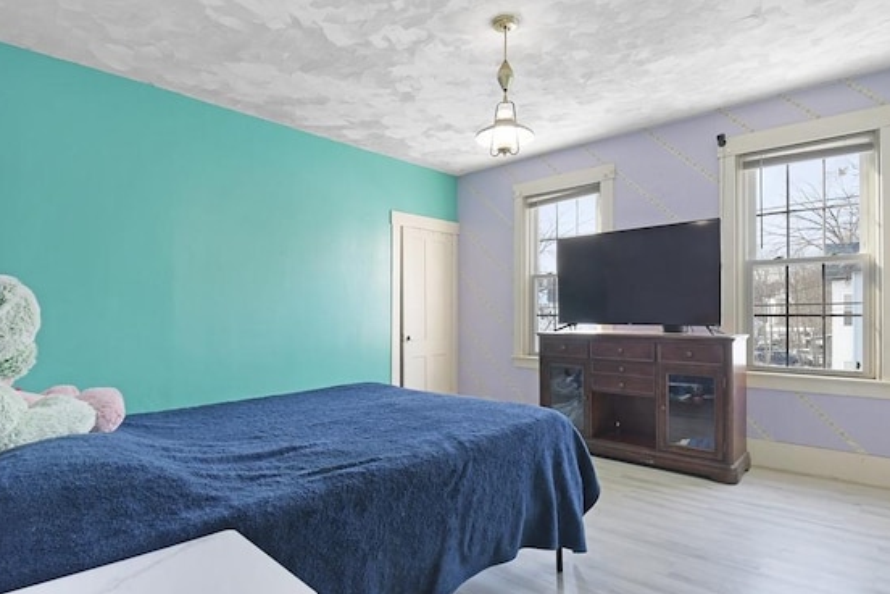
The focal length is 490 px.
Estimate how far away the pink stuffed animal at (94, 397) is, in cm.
160.4
